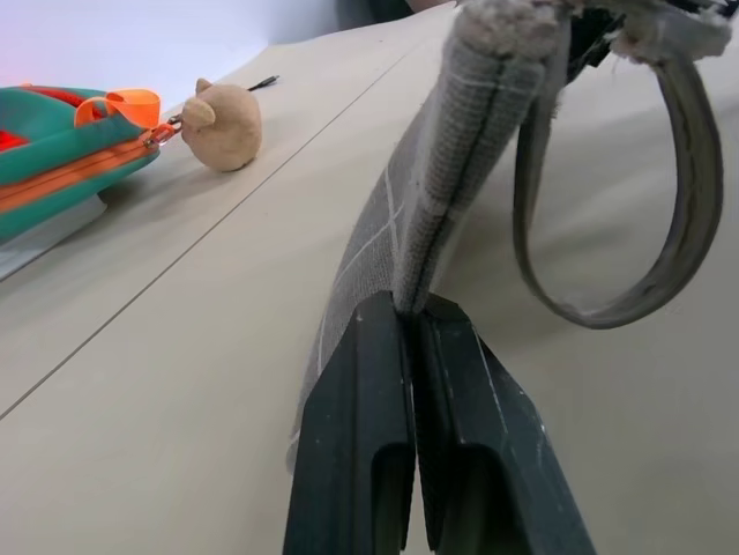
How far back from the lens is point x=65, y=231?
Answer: Approximately 386 millimetres.
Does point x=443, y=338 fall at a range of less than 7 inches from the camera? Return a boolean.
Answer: True
